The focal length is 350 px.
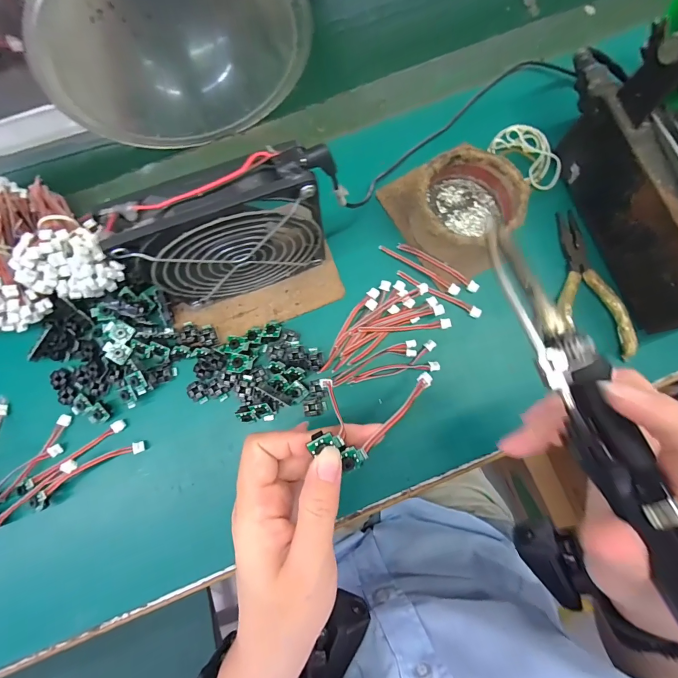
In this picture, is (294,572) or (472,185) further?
(472,185)

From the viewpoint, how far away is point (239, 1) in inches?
9.95

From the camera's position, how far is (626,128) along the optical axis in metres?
0.25

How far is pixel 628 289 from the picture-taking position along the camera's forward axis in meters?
0.29

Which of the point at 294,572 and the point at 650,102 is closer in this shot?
the point at 294,572

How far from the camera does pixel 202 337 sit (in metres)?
0.29

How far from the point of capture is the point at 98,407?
0.917ft

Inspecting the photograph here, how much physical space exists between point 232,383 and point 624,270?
33.1 cm

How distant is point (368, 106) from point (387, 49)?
0.10 meters

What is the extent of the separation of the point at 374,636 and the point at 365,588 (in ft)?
0.18

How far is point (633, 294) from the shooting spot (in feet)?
0.96

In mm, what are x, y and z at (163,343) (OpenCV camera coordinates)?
(-138, 3, 279)

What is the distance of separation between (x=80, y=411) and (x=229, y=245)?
18.7 cm

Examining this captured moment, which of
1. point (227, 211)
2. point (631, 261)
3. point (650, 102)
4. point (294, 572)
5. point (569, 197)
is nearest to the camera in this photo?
point (294, 572)

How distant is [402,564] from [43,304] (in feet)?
1.31

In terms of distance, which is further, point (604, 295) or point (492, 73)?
point (492, 73)

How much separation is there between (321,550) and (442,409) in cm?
16.7

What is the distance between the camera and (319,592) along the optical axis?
0.17 meters

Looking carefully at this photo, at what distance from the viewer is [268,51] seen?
10.72 inches

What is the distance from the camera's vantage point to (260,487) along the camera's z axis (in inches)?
6.89

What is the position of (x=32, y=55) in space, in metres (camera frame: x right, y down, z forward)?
(-0.171, -0.158, 0.198)

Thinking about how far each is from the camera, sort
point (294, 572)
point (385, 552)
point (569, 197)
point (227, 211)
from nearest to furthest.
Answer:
point (294, 572), point (227, 211), point (569, 197), point (385, 552)

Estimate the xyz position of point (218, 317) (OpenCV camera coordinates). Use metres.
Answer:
(-0.101, -0.018, 0.298)
